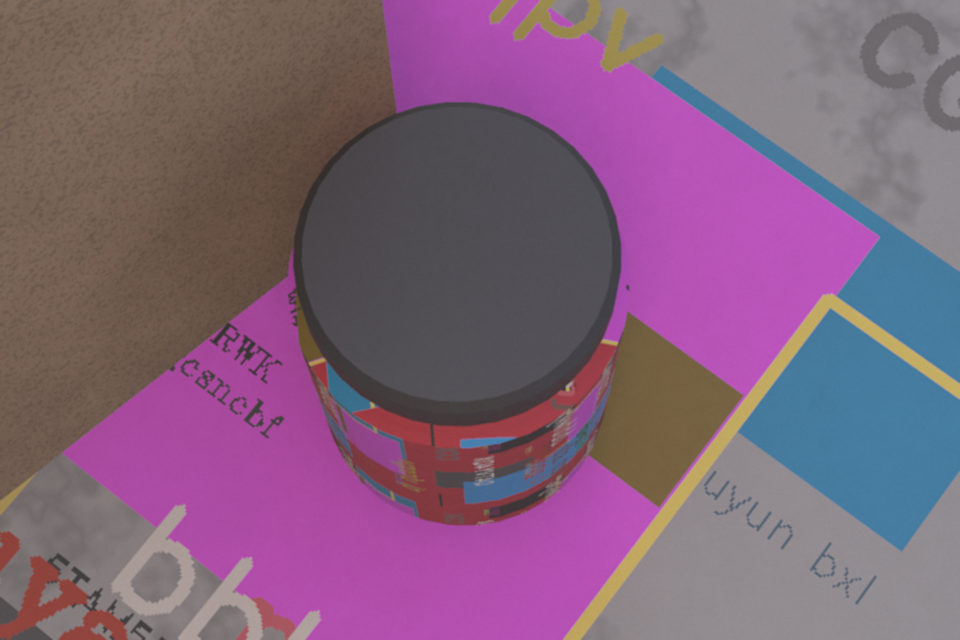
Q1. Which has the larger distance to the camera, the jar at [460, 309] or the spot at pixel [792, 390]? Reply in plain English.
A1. Looks like the spot at pixel [792, 390].

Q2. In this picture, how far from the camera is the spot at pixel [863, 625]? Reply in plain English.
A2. I'd estimate 47.9 cm.

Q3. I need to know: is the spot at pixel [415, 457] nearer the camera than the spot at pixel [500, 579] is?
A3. yes

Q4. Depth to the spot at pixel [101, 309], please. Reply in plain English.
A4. Estimated at 43.5 cm.

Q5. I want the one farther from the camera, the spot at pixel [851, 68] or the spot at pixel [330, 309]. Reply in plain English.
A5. My answer is the spot at pixel [851, 68].

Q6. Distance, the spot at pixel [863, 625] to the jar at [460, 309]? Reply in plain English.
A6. Close to 16.0 cm.

